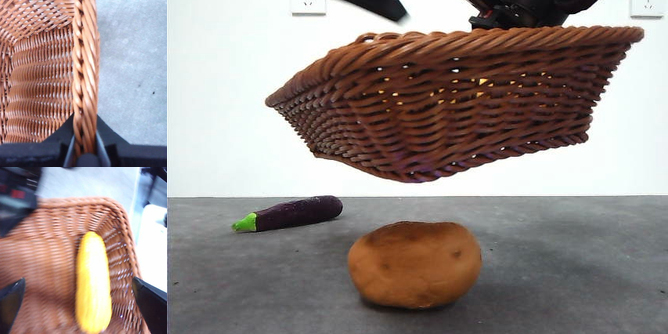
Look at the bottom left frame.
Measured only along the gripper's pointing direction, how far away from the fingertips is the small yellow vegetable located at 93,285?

96 mm or so.

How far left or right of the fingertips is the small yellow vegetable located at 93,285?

23 mm right or so.

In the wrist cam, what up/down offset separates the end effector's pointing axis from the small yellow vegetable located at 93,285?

Nudge it 65 mm down.

